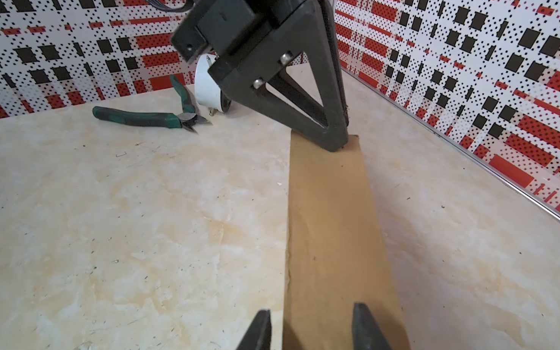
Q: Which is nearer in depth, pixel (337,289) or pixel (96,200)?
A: pixel (337,289)
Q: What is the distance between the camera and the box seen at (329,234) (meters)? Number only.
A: 0.125
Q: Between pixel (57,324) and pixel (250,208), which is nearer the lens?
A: pixel (57,324)
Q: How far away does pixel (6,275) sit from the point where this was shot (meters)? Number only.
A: 0.279
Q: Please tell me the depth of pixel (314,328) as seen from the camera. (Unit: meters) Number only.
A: 0.095
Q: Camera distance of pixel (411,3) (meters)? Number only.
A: 0.471
